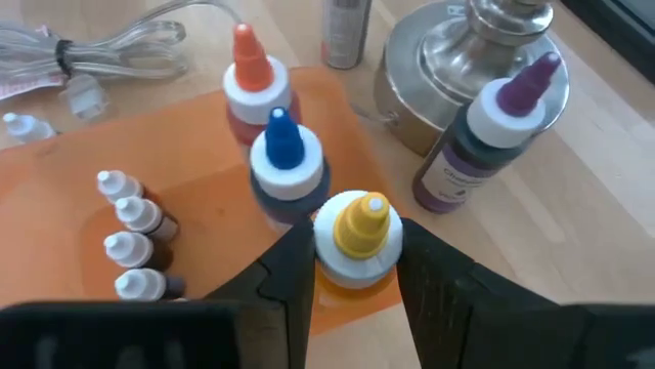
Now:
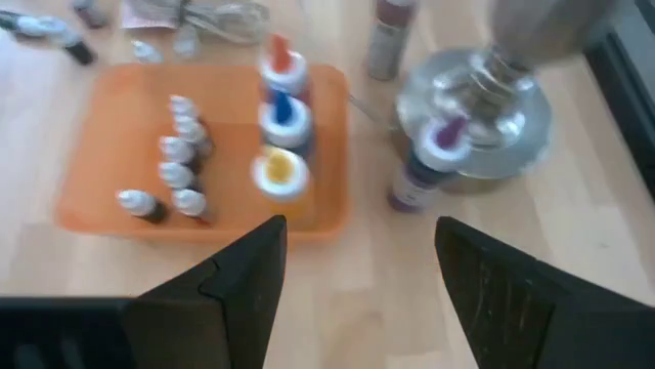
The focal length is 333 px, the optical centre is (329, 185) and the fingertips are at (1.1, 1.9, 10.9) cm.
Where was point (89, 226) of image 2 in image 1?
out of view
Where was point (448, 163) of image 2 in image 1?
[530, 132]
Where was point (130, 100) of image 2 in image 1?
[28, 199]
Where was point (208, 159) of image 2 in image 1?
[174, 242]
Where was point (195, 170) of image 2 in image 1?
[163, 266]
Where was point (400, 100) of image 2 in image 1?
[390, 81]
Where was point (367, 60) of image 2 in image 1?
[328, 50]
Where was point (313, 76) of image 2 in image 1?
[292, 84]
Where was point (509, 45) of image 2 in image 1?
out of view
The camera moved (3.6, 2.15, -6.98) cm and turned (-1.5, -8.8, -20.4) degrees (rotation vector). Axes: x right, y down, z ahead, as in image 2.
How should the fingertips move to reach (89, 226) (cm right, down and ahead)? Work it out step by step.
Match in image 1: out of view, so can't triangulate
Depth ≈ 22.9 cm
Right of the camera ≈ -16.7 cm
Down from the camera ≈ 2.8 cm
From the fingertips = (right, down, depth) − fingertips = (-16.7, 2.8, 22.9) − (1.1, 1.9, 10.9) = (-17.8, 0.9, 12.0) cm
Is that point where the fingertips would close? no
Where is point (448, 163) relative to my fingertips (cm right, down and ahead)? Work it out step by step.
Match in image 1: (530, 132)
Lens distortion: small
Without the rotation = (530, 132) rotated by (1.5, 8.8, 20.4) degrees = (616, 209)
Parallax in x = 616 − 448 = 168 px
Pixels from centre = 616 − 329 = 287 px
Depth = (focal length × move right − pixels from centre × move ahead) / parallax = (333 × 3.6 − 287 × (-6.98)) / 168 = (1198.8 − (-2003.26)) / 168 = 3202.06 / 168 = 19.1 cm
Right of the camera = (x − centre x) × depth / focal length = (448 − 329) × 19.1 / 333 = 6.8 cm
Down from the camera = (y − centre y) × depth / focal length = (163 − 185) × 19.1 / 333 = -1.3 cm
From the fingertips = (right, down, depth) − fingertips = (6.8, -1.3, 19.1) − (1.1, 1.9, 10.9) = (5.7, -3.2, 8.2) cm
Is that point where the fingertips would close? no
